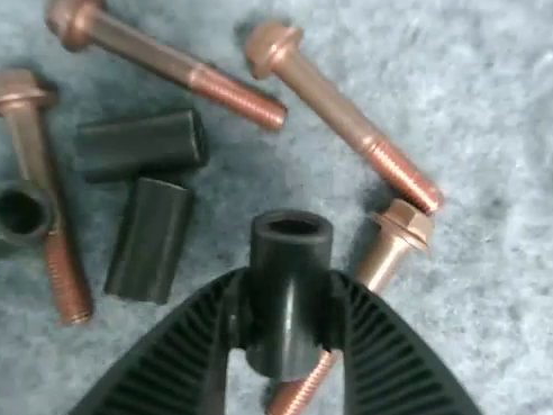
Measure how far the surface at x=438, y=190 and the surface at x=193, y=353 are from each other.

Approx. 8.6 centimeters

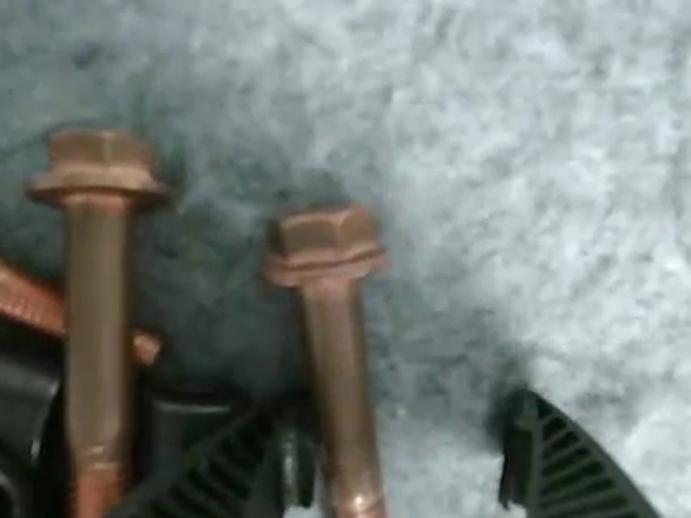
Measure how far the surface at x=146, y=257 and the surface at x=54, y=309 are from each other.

Approx. 1.5 centimeters

